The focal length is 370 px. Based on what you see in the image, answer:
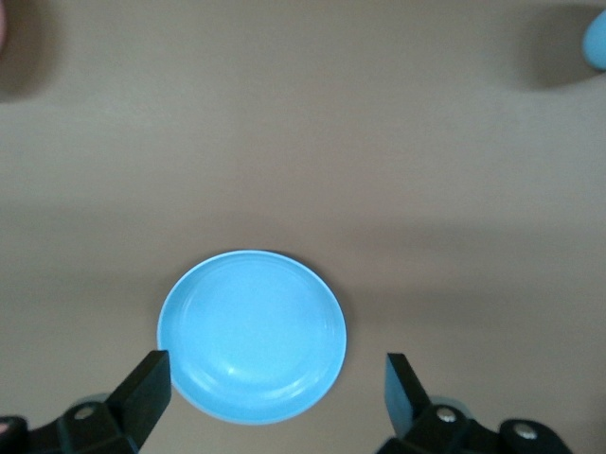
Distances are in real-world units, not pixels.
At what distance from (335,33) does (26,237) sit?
0.386 meters

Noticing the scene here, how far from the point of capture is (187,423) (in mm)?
432

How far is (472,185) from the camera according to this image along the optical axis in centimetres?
37.8

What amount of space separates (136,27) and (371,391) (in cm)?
45.7

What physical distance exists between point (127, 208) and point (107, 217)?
2.4 centimetres

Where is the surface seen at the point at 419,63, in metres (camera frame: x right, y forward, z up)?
(0.112, 0.355, 0.161)

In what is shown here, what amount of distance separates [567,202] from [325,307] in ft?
0.912

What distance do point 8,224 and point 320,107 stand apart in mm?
351

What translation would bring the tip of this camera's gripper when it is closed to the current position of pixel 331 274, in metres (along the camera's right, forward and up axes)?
(0.039, 0.233, 0.010)

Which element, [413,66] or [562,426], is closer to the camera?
[413,66]

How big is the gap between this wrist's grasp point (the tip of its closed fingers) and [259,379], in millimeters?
278

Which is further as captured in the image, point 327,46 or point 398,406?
point 327,46

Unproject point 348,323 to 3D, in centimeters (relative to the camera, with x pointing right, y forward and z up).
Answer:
(4.8, 40.7, -10.5)

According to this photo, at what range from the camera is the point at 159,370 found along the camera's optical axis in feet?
0.455

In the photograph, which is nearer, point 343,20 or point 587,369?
point 343,20

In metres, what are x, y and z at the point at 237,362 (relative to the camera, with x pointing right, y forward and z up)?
(-0.077, 0.411, -0.151)

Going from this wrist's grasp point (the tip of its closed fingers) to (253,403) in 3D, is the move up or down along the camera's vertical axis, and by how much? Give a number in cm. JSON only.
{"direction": "down", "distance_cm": 13.9}

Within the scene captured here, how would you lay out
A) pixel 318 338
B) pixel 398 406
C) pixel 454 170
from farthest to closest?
pixel 318 338 → pixel 454 170 → pixel 398 406

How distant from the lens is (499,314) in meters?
0.404

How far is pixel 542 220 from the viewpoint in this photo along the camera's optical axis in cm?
38.4

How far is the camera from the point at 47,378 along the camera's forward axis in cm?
42.1

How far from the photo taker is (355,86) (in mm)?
359

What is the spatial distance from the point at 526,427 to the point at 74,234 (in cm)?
42.6

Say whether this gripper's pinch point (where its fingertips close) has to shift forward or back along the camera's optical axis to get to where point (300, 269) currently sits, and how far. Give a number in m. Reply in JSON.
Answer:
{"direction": "forward", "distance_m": 0.219}

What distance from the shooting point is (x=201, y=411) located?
1.409ft

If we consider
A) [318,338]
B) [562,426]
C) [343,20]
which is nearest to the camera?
[343,20]

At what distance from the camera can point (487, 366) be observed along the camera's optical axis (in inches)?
16.40
